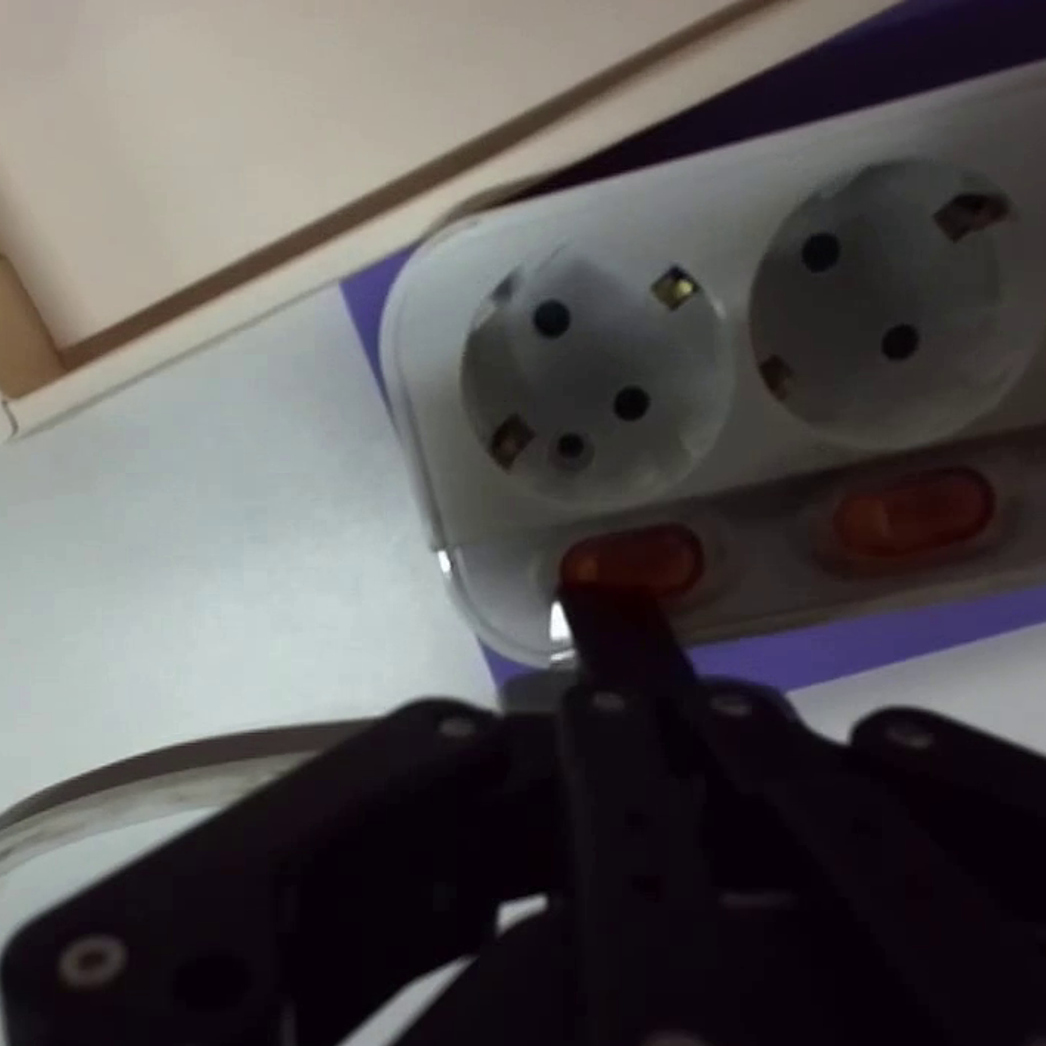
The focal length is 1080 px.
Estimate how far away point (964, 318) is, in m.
0.161
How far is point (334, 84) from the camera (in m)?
0.187
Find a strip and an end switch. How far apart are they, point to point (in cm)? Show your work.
Strip: pixel (764, 477), depth ≈ 16.1 cm
End switch: pixel (630, 560), depth ≈ 16.8 cm
Offset in the image plane ≈ 2.2 cm
Depth offset = 16.8 - 16.1 = 0.7 cm
Total distance = √(offset in the image plane² + depth offset²) = √(2.2² + 0.7²) = 2.3 cm
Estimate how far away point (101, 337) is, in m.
0.205
